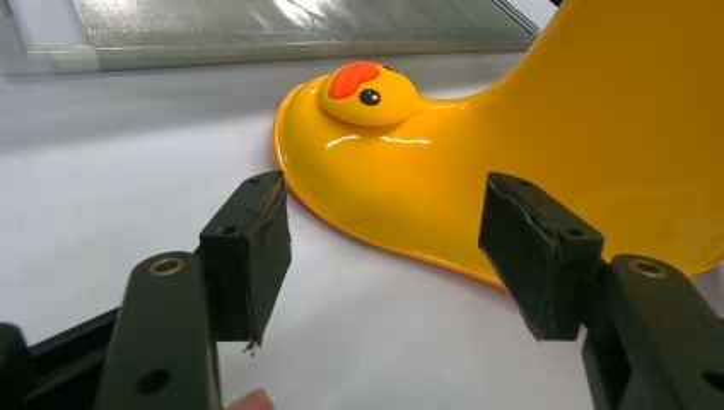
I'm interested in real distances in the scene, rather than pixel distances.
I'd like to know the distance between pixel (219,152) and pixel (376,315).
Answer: 10.4 centimeters
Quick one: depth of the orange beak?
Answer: 16.4 centimeters
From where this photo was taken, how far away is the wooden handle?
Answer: not visible
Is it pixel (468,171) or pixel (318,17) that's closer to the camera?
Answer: pixel (468,171)
